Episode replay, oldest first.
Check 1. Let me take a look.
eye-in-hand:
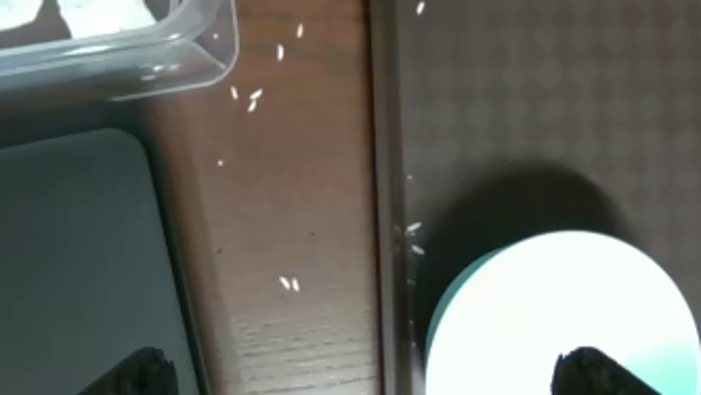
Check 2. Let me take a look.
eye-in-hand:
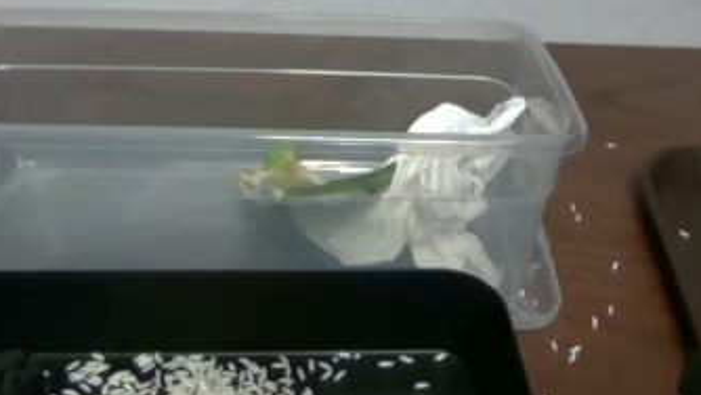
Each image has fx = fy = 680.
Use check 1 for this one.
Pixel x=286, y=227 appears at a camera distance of 31 cm.
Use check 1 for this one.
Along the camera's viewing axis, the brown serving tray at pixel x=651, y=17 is 33 cm out.
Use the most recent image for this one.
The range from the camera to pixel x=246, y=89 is 40 cm.
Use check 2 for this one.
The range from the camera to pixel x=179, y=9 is 59 cm.
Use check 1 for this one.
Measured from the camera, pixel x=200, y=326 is 31 cm away.
